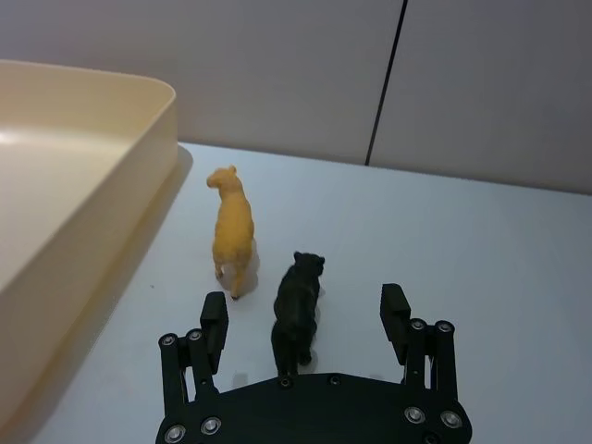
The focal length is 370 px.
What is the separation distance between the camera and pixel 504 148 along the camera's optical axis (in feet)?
1.35

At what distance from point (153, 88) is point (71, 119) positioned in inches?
4.22

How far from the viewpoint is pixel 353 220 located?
14.34 inches

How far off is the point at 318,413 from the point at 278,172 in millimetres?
327

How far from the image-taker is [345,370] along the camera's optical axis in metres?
0.24

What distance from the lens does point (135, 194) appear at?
28.7cm

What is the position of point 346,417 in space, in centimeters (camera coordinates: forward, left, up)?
(10.2, -1.5, -5.5)

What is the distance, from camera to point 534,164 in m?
0.42

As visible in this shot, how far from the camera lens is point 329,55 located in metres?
0.37

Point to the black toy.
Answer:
(297, 305)

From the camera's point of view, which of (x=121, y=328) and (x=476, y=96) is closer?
(x=121, y=328)

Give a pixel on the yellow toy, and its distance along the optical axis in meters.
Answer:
(234, 228), 0.255 meters

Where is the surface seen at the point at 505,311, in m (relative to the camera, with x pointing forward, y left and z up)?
(0.294, -0.171, -0.072)

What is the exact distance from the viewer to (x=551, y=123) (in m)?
0.39

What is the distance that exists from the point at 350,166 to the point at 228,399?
1.159ft

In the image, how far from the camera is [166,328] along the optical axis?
0.25 metres

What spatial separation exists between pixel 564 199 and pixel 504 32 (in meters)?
0.22

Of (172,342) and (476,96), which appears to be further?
(476,96)

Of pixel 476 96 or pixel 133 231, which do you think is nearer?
pixel 133 231
